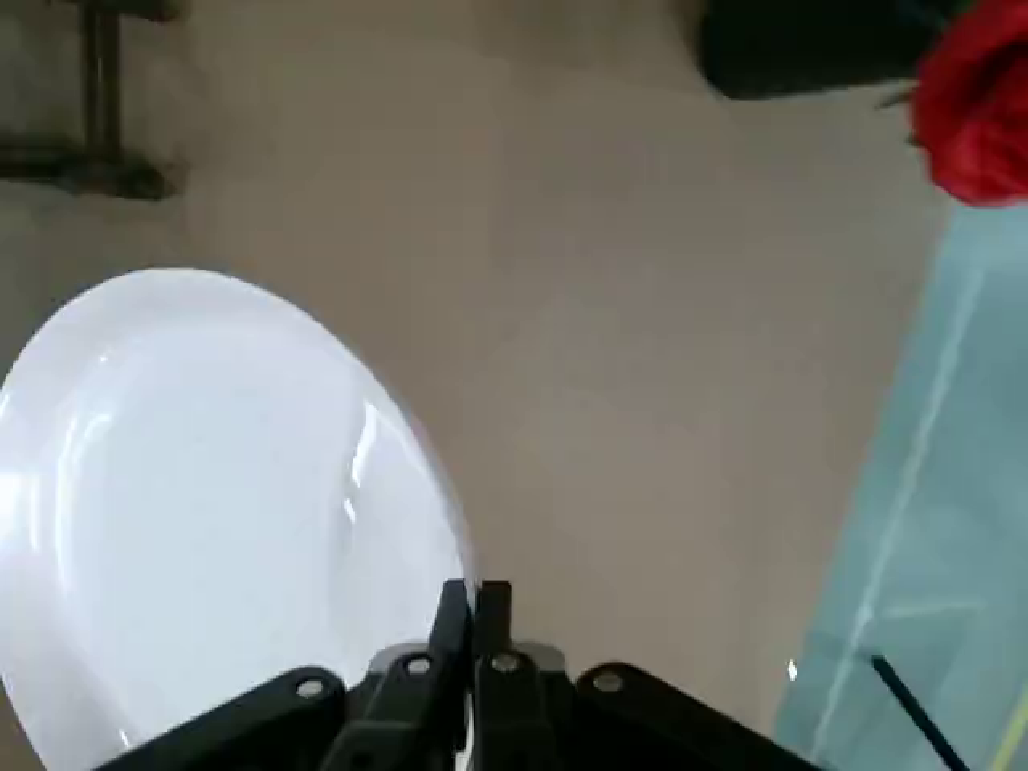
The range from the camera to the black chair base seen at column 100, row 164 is 38.9 cm.
